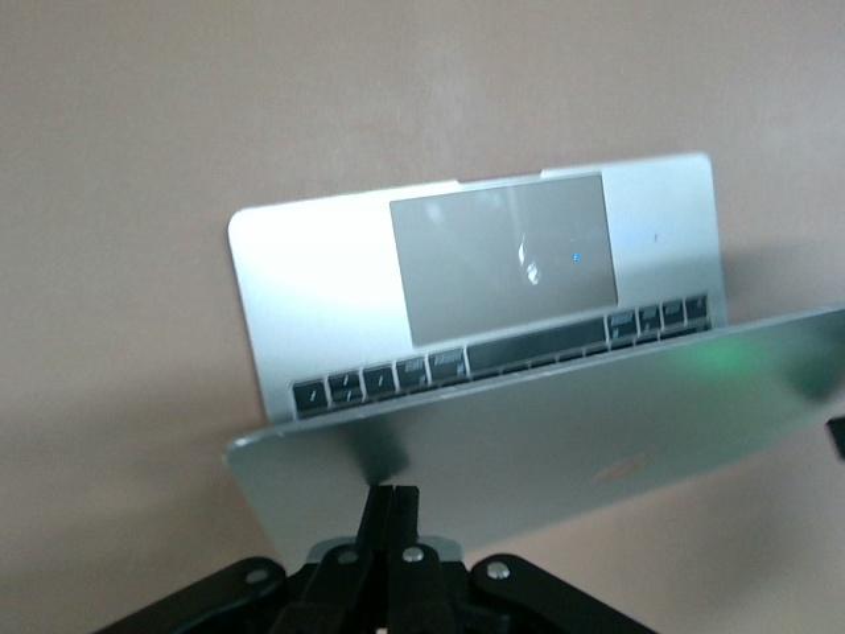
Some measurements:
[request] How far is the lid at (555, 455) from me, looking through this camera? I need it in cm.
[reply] 21.3 cm.
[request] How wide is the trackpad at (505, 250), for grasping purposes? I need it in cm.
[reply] 8.2 cm.
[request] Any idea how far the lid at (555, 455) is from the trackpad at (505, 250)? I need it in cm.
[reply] 13.2 cm.
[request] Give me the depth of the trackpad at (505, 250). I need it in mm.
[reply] 302 mm.
